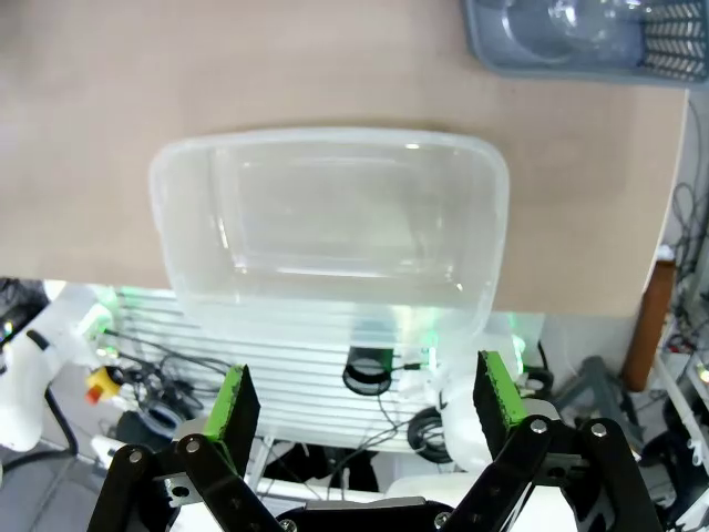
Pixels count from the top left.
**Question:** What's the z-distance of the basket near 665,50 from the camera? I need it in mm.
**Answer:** Looks like 291 mm.

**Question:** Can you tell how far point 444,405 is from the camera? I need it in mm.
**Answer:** Roughly 524 mm from the viewpoint.

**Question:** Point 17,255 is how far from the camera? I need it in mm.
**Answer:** Maybe 568 mm.

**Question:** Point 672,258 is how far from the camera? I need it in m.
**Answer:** About 1.212 m.

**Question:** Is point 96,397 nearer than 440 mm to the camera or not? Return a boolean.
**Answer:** false

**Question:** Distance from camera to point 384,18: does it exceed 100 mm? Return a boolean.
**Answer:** true

